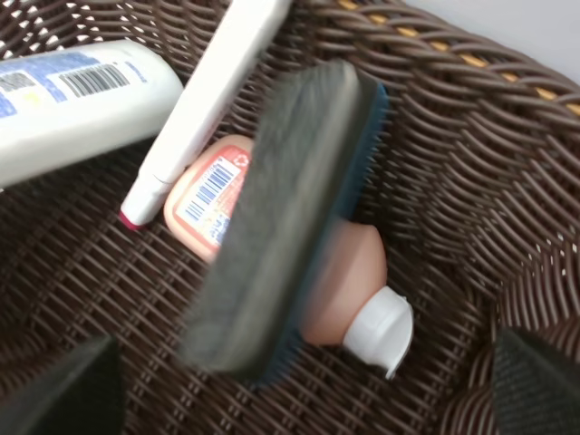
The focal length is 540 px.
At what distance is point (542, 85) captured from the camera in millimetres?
210

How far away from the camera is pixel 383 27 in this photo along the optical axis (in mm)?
223

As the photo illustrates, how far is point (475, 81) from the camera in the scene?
0.216 metres

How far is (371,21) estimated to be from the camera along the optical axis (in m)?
0.225

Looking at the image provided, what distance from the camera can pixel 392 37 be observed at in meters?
0.222

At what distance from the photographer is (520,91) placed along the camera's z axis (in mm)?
212

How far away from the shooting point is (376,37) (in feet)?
0.732

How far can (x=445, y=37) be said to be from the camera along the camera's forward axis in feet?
0.727

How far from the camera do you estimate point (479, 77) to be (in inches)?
8.46
